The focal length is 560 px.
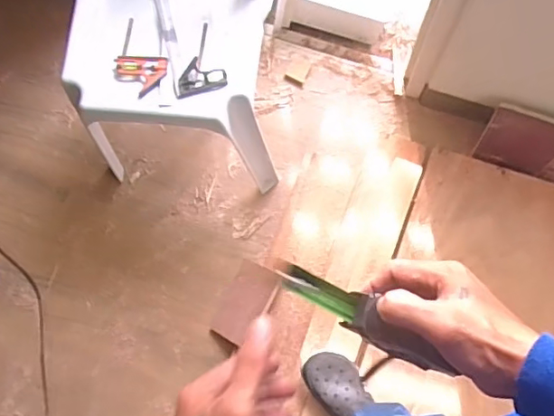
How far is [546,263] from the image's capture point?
1335mm

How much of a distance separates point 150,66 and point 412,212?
69.7cm

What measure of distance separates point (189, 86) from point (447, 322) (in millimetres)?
817

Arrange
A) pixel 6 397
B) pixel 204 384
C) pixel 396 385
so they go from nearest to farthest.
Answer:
pixel 204 384 < pixel 396 385 < pixel 6 397

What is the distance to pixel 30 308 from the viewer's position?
4.727 feet

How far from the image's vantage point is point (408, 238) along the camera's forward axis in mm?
1359

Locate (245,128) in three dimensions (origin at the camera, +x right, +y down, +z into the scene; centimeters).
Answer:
(-6.4, -16.1, 114.3)

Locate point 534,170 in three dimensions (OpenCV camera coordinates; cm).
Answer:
(62.3, -9.1, 136.2)

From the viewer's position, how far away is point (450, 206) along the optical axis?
4.502 feet

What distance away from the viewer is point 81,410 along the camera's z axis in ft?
4.474

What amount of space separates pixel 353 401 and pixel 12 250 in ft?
3.105

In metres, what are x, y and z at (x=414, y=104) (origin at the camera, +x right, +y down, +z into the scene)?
(0.358, -0.270, 1.467)

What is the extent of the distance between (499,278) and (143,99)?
92.0 centimetres

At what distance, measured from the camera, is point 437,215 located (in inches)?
53.98

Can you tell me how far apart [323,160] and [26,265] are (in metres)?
0.821

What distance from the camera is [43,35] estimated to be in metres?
1.632

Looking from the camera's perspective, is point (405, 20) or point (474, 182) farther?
point (405, 20)

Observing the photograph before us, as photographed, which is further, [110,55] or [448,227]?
[448,227]

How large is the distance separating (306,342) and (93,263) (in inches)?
22.22

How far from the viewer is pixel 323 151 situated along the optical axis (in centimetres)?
145.6

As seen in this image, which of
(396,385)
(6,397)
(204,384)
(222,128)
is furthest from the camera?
(6,397)

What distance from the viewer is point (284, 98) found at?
58.85 inches

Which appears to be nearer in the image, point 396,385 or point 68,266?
point 396,385
